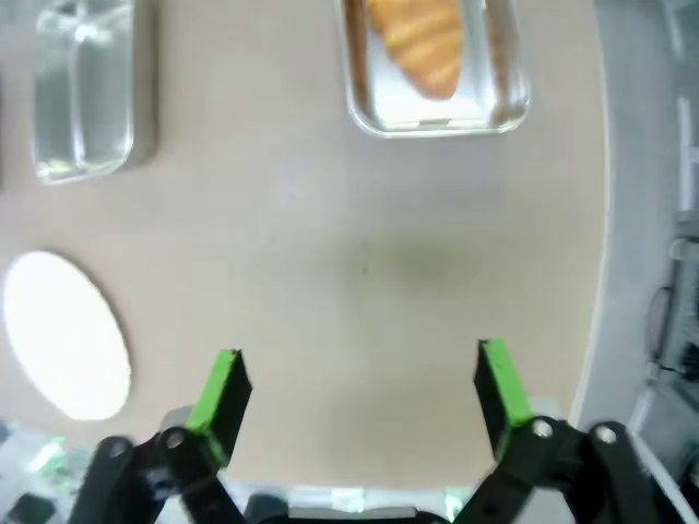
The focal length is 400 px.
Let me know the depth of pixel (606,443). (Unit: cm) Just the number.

7.8

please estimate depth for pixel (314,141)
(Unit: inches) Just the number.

12.1

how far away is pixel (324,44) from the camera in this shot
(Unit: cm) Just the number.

28.2

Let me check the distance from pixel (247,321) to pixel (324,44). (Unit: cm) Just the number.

25.4

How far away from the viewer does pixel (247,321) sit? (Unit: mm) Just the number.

357

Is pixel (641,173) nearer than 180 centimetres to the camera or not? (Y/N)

Y

